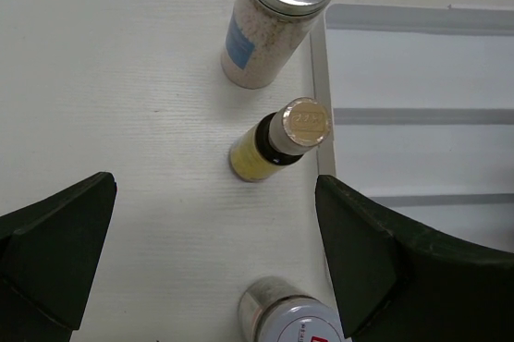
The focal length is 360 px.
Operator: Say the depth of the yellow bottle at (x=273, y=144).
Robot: The depth is 21.7 cm.
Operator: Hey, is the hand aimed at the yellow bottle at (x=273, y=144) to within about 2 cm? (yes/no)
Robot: no
